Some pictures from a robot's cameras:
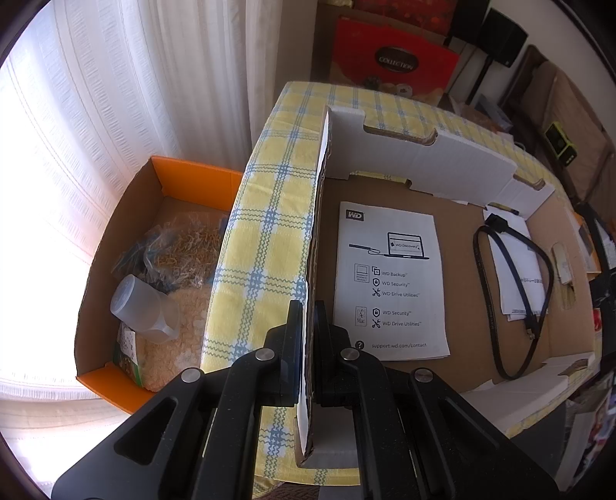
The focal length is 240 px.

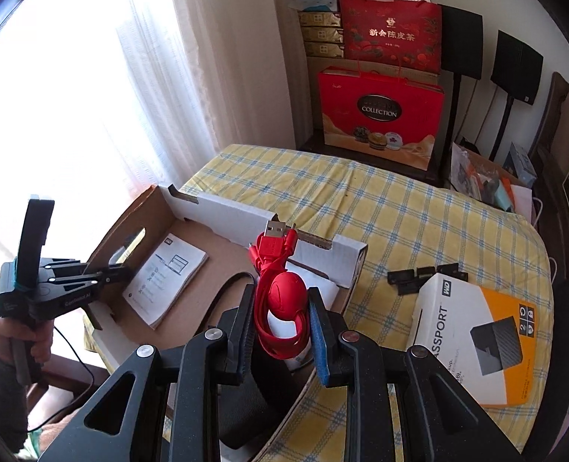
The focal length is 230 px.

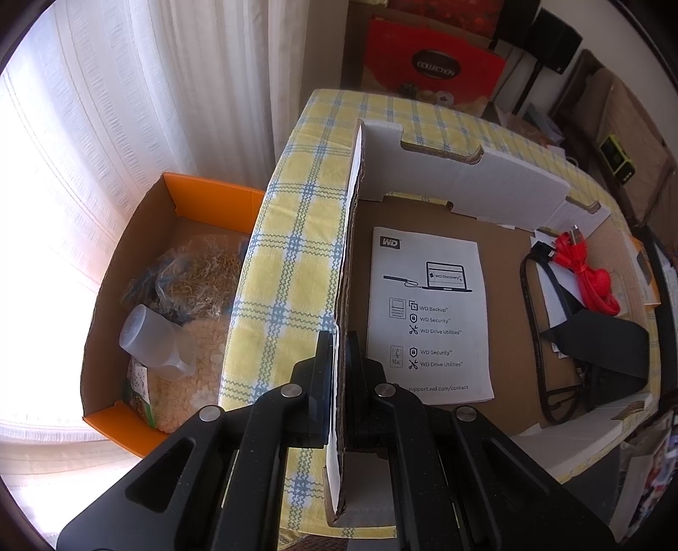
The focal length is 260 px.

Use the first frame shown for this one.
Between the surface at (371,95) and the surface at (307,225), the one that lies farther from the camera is the surface at (371,95).
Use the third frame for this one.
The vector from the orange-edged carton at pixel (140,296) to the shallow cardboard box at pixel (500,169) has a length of 37.2 cm.
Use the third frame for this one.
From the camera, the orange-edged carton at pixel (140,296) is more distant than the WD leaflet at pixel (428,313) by 10.6 cm.
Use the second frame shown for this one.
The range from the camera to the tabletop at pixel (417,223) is 24.1 cm.
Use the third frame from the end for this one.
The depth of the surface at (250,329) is 13.4 cm.
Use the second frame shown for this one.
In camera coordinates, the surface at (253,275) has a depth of 22.5 cm.
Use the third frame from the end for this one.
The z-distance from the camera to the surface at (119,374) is 20.2 cm.
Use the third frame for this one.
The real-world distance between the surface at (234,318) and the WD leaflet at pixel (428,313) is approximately 11.3 cm.
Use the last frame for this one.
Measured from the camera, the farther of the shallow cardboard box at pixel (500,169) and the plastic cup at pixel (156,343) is the plastic cup.
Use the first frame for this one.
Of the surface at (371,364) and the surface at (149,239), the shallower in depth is the surface at (371,364).
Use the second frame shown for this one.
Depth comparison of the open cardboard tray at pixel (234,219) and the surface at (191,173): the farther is the surface at (191,173).
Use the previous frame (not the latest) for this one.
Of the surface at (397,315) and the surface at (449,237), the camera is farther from the surface at (449,237).
